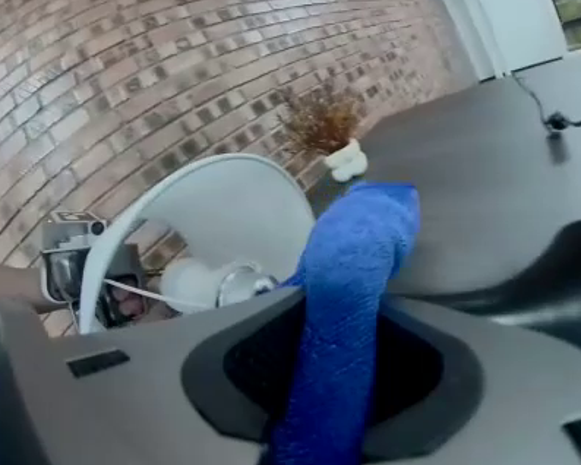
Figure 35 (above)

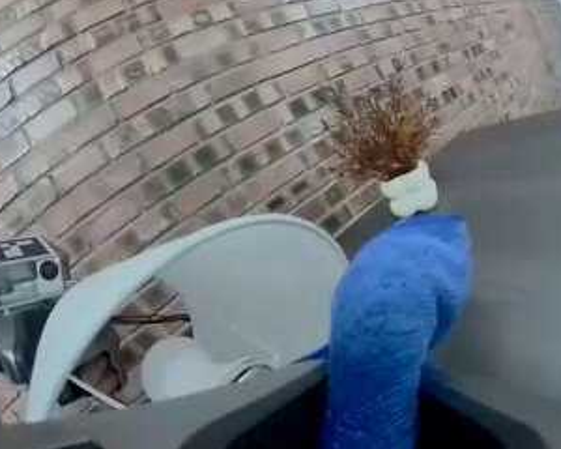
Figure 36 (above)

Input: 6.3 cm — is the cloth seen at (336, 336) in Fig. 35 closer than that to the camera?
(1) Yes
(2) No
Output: 2
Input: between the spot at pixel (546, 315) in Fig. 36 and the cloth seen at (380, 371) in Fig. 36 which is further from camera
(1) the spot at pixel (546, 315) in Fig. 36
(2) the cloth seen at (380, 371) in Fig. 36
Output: 1
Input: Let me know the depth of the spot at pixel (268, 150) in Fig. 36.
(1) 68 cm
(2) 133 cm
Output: 1
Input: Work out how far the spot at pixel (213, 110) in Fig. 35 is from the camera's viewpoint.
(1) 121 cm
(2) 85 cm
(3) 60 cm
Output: 3
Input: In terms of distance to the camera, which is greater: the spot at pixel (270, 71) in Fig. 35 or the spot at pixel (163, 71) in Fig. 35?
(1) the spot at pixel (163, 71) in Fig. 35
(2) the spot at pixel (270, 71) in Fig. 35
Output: 2
